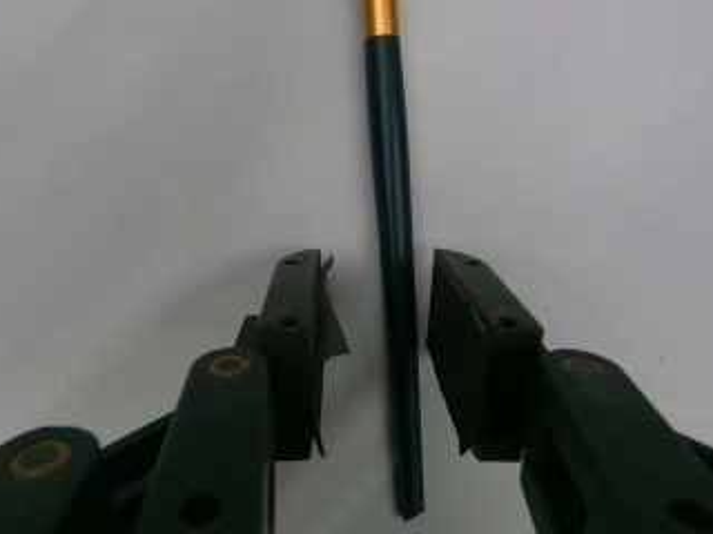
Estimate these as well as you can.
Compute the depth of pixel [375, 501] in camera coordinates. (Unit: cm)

11.8 cm

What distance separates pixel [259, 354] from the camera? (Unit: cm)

7.0 cm

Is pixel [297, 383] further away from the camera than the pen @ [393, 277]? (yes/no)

no

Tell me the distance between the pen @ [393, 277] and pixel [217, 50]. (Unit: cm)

6.3 cm

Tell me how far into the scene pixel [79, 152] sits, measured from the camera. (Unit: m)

0.103 m

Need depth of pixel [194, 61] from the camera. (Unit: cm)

10.4 cm

